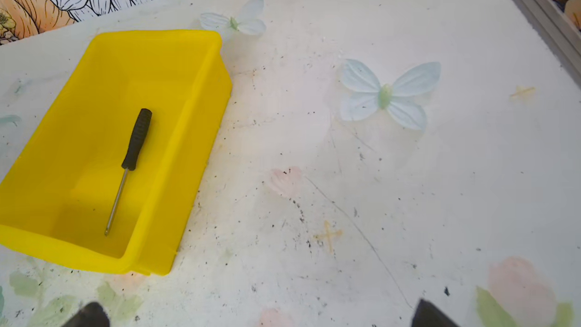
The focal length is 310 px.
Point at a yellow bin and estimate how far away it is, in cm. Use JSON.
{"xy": [160, 71], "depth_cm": 40.8}
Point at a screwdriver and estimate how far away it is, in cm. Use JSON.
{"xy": [141, 127], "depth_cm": 37.2}
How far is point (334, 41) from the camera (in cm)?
39.3
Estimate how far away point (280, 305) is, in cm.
26.2
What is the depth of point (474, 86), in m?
0.316
